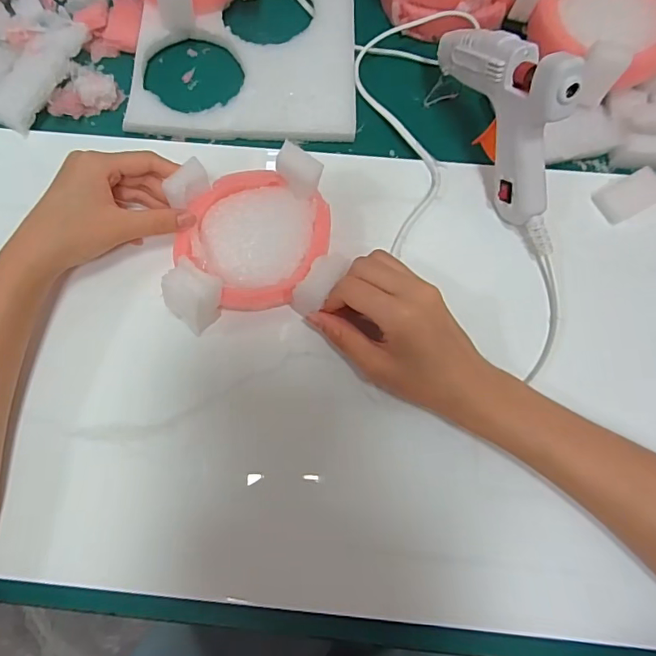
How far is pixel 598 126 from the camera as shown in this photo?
1.261 ft

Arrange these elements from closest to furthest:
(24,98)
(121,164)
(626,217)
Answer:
(121,164), (24,98), (626,217)

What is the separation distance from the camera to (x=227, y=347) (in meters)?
0.32

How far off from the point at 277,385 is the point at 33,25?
13.54 inches

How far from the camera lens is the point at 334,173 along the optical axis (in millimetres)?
363

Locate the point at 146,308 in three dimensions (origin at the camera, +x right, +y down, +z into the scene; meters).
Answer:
(-0.125, -0.013, 0.321)

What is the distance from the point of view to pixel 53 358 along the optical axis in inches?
11.95

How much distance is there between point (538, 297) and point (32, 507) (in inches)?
13.83

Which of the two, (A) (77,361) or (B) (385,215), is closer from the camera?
(A) (77,361)

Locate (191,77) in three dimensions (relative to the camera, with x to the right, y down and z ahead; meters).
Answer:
(-0.113, -0.208, 0.374)

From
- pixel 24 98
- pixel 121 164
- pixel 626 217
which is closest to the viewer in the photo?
pixel 121 164

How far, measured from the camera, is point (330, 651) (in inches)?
16.64

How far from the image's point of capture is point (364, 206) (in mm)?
357

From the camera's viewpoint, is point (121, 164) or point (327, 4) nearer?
point (121, 164)

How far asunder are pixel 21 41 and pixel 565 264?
443 millimetres

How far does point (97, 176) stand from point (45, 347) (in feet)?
0.39

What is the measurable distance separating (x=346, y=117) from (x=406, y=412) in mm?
220

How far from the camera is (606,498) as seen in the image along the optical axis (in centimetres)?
29.8

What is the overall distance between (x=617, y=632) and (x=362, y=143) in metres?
0.34

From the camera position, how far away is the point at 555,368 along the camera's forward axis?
1.142 ft

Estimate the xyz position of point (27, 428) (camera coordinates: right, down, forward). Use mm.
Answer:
(-189, 63, 291)

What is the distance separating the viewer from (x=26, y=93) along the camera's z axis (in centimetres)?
32.0
